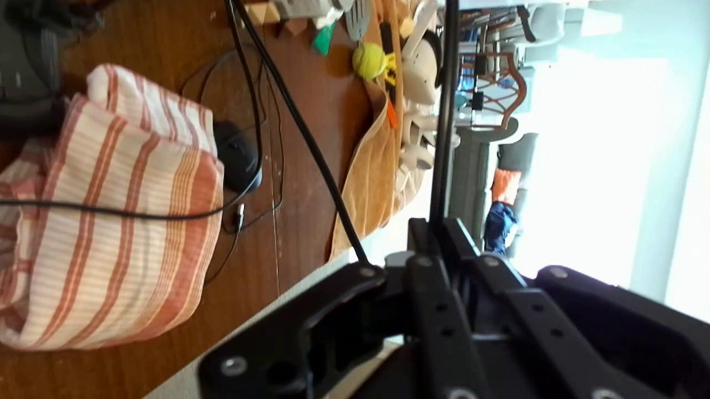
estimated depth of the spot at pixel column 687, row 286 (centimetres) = 300.6
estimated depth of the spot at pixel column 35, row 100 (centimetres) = 28.8
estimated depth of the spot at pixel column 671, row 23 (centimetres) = 291.2
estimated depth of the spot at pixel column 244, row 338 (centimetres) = 9.2
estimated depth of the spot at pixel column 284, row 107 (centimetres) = 63.3
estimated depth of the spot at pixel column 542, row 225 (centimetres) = 348.6
